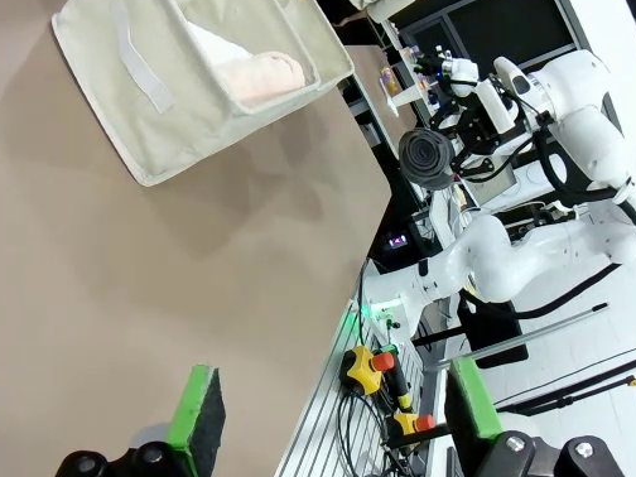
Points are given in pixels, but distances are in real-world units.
Distance of point (x=157, y=374) relative to point (x=364, y=162)? Answer in a sentence.
The real-world distance between point (x=364, y=162) and point (x=157, y=374) is approximately 33.8 inches.
Which one is more in the foreground, point (x=364, y=158) or point (x=324, y=472)? Answer in a sentence.
From the camera's viewpoint, the closer of point (x=364, y=158) and point (x=324, y=472) is point (x=324, y=472).
Tell me if point (x=364, y=162) is beyond 27 inches from the camera. Write 1 for yes and 0 for no.
1
